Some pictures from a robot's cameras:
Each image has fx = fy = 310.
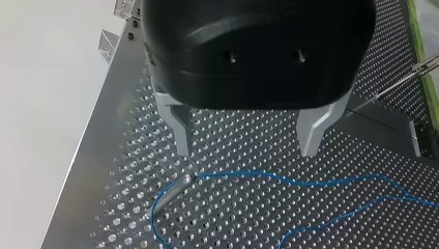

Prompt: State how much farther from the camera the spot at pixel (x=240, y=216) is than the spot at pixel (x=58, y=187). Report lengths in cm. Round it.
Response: 7

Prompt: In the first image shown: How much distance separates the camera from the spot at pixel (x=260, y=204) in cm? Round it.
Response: 50

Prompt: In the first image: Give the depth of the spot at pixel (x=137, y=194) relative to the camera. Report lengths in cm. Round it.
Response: 43

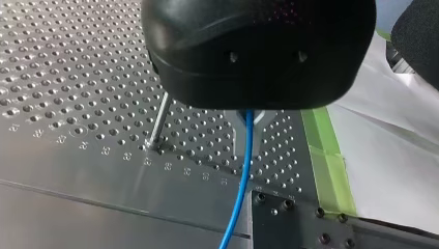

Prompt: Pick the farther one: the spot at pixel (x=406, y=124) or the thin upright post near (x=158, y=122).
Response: spot at pixel (x=406, y=124)

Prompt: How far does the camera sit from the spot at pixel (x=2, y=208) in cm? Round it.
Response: 23

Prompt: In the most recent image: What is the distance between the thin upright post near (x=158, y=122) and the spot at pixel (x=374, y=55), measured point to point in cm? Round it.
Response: 68

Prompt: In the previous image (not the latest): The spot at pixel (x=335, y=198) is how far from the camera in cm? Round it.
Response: 58

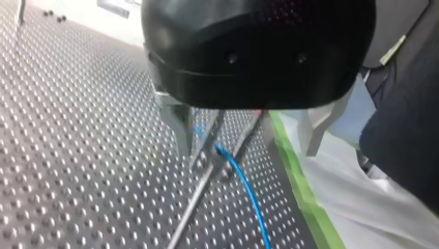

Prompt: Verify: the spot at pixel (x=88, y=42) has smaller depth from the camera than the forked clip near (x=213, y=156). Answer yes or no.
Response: No

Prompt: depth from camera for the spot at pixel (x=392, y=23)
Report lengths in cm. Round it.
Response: 120

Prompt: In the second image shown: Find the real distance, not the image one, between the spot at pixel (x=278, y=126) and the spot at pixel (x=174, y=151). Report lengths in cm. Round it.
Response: 16

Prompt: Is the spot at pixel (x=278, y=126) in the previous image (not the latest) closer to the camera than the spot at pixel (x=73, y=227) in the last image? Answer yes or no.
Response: No

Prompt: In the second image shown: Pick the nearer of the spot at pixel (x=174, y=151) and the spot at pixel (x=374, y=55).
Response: spot at pixel (x=174, y=151)

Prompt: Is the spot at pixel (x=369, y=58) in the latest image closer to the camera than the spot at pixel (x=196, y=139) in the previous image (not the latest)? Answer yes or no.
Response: No

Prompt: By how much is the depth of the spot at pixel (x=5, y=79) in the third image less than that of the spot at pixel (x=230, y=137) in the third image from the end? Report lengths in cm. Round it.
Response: 11

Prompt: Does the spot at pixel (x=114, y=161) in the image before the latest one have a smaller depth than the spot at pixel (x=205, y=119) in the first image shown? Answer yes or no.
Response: Yes

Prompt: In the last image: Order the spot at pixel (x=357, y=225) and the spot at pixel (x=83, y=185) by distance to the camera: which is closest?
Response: spot at pixel (x=83, y=185)

